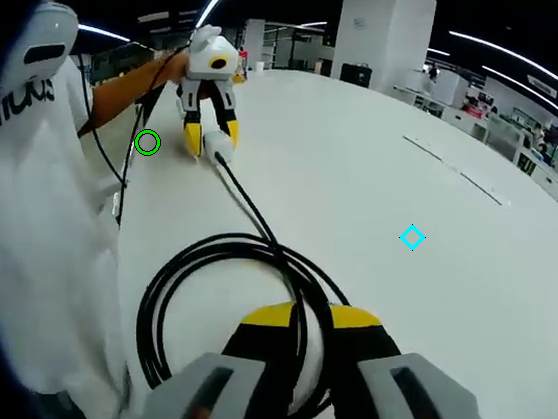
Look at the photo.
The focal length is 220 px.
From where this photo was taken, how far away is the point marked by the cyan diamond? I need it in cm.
20.0 centimetres

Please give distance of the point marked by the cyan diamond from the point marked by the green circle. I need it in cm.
47.4 centimetres

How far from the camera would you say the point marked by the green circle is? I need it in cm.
37.3 centimetres

